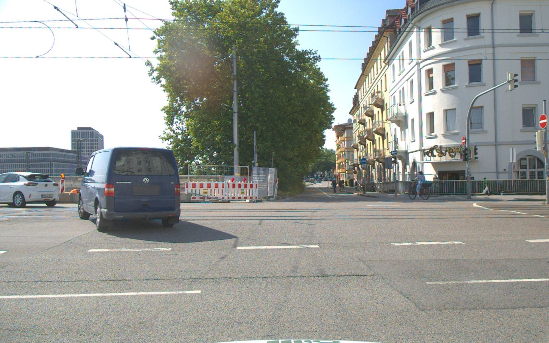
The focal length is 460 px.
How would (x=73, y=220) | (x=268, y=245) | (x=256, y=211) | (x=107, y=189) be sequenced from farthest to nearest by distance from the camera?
(x=256, y=211) > (x=73, y=220) > (x=107, y=189) > (x=268, y=245)

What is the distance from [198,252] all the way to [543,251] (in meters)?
6.30

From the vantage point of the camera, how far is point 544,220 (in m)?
12.6

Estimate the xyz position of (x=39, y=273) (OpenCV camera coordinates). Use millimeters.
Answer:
(-3551, 1480, 6857)

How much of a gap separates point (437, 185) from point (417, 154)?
807 centimetres

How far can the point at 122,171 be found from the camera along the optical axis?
33.8 ft

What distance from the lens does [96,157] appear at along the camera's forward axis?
12346 millimetres

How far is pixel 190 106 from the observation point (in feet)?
115

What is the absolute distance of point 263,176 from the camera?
2773 cm

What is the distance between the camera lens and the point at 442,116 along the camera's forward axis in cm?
3689

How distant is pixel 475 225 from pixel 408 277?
5968mm

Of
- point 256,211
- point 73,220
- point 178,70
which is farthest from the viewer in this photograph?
point 178,70

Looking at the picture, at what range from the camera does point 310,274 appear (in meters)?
6.76

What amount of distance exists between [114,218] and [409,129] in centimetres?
3760

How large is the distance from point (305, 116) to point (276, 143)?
12.6 ft

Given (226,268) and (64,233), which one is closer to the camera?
(226,268)

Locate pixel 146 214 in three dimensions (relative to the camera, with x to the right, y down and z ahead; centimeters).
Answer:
(-297, 97, 1036)

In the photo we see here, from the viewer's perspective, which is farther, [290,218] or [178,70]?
[178,70]

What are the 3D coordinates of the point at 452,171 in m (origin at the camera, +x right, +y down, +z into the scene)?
(13.77, 0.21, 36.57)

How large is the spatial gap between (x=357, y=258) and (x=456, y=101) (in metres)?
31.4

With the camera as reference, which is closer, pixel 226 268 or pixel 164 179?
pixel 226 268

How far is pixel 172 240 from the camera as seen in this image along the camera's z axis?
382 inches

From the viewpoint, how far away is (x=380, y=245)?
9.01 meters
